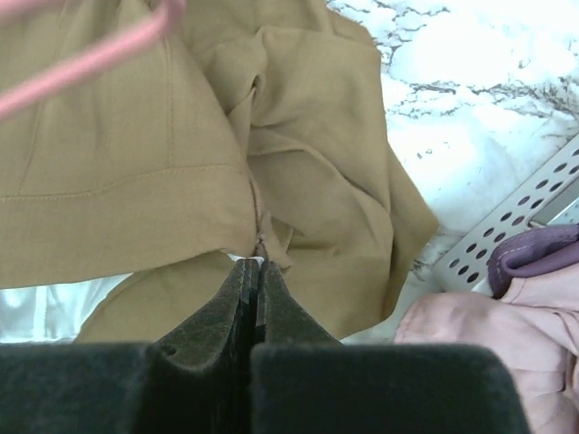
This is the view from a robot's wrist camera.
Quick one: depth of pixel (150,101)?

Approx. 19.1 centimeters.

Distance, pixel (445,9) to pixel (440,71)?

Approx. 3.8 centimeters.

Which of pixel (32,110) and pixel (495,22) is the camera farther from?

Pixel (495,22).

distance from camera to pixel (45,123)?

Approx. 19.9 centimeters.

